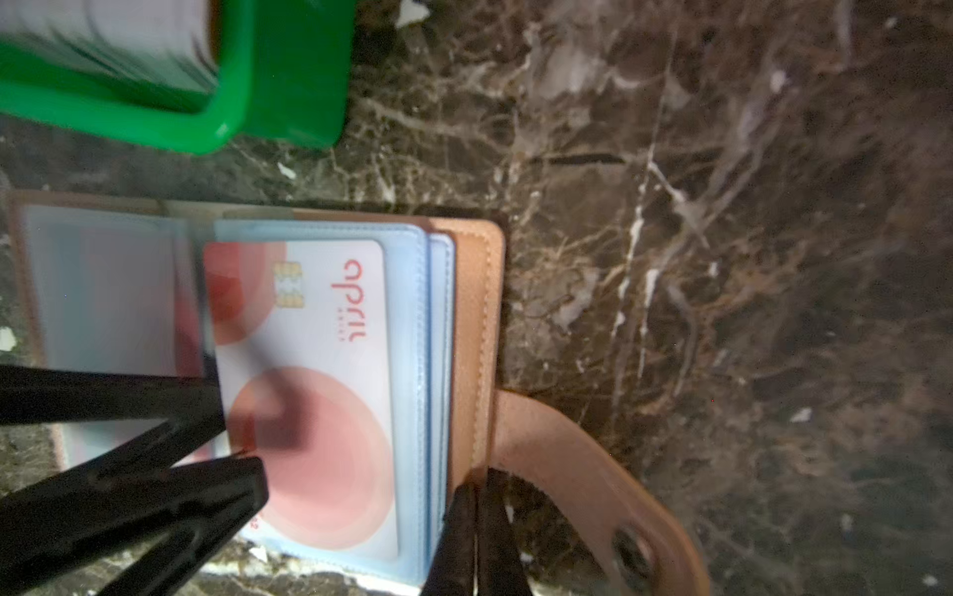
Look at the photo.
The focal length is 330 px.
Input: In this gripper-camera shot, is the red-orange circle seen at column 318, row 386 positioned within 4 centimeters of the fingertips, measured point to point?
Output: No.
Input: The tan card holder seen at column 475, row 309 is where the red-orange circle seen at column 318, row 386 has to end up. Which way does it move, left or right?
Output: Right.
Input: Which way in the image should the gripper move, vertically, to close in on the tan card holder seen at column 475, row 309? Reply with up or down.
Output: Up.
